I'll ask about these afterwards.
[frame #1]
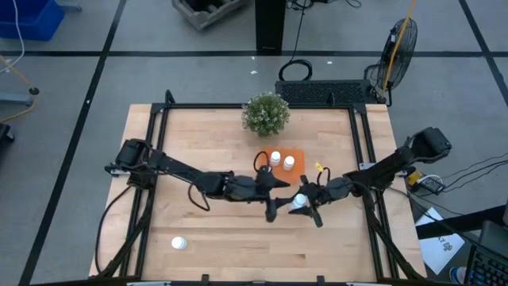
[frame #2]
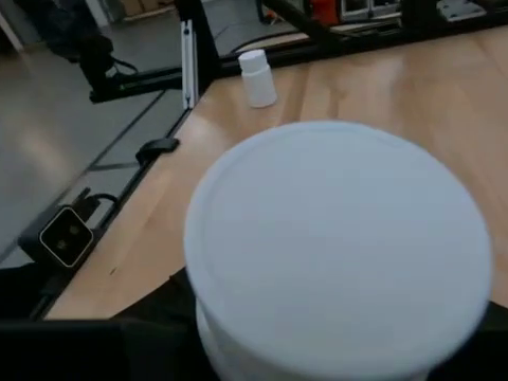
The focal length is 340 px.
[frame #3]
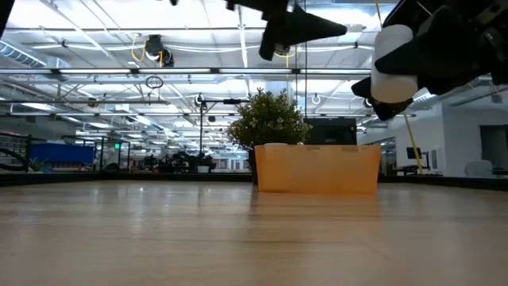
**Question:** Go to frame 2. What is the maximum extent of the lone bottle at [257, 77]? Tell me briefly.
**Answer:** I'd put the lone bottle at [257, 77] at 2.9 inches.

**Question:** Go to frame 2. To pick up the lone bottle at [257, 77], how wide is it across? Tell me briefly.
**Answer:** It measures about 1.5 inches.

